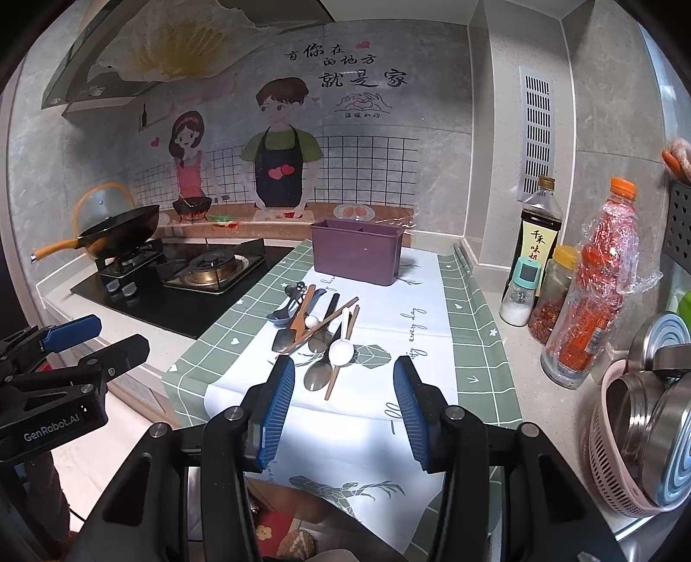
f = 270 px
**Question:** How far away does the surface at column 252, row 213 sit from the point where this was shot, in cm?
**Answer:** 80.5

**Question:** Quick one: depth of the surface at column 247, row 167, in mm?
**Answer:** 732

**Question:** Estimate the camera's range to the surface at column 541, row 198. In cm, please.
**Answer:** 35.6

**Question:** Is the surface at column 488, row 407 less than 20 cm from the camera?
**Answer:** No.

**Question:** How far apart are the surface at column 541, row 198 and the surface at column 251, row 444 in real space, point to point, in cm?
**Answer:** 52.3

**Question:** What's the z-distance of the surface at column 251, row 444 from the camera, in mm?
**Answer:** 66

